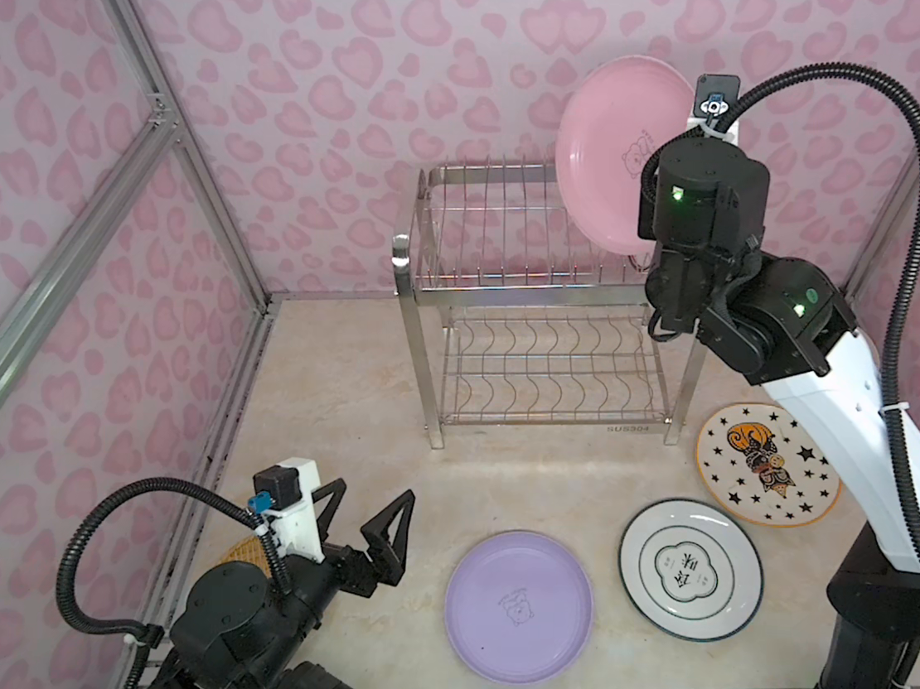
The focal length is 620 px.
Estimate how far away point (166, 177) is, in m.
0.971
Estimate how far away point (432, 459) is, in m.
0.999
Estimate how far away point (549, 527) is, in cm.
92.2
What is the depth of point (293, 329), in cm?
118.7
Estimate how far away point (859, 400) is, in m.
0.420
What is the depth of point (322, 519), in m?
0.657
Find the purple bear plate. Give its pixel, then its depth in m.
(520, 605), 0.847 m
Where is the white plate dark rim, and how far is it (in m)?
(687, 566), 0.882 m
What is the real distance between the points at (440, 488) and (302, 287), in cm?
54.8
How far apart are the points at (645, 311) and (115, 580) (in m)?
0.916
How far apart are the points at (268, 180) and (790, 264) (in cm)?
91.3
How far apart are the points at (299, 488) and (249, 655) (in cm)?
13.3
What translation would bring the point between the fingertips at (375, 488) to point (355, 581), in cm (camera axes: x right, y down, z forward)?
0.2, 6.6, -8.6
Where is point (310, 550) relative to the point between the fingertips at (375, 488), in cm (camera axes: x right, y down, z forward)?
-3.5, 3.3, -10.0
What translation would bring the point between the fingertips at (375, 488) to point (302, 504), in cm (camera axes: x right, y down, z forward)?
-3.9, -1.0, -10.8
